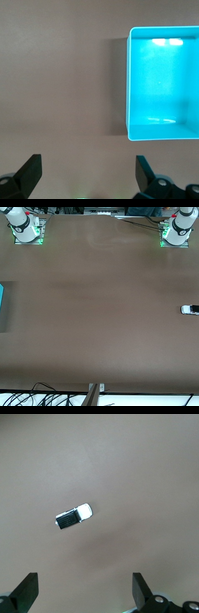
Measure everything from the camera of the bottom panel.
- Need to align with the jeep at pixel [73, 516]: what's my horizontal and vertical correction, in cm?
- 6.6 cm to the left and 2.4 cm up.
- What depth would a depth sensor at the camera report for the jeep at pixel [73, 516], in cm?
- Around 54.8 cm.
